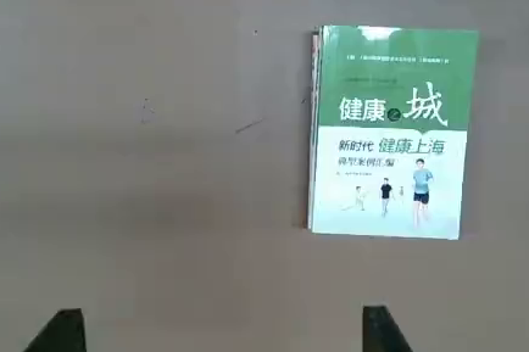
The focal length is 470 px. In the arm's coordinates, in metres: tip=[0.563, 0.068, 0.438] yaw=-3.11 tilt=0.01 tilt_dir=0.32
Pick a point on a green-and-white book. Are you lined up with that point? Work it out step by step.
Green-and-white book: pixel (389, 132)
Where the gripper would land: (250, 147)
Gap right in the image ≈ 0.161 m
Gap up in the image ≈ 0.022 m
Image right, in the arm's axes = (cos(yaw), sin(yaw)) = (cos(-3.11), sin(-3.11)) = (-1.000, -0.032)
Image up, in the arm's axes = (-sin(yaw), cos(yaw)) = (0.032, -1.000)
Move = gap right · image right + gap up · image up = 0.161 · (-1.000, -0.032) + 0.022 · (0.032, -1.000) = (-0.160, -0.027) m
Goal = tip + move = (0.563, 0.068) + (-0.160, -0.027) = (0.403, 0.041) m
Distance to move = √((-0.160)² + (-0.027)²) = 0.162 m
Lined up (within 0.02 m)? 0.162 ≥ 0.02, so no
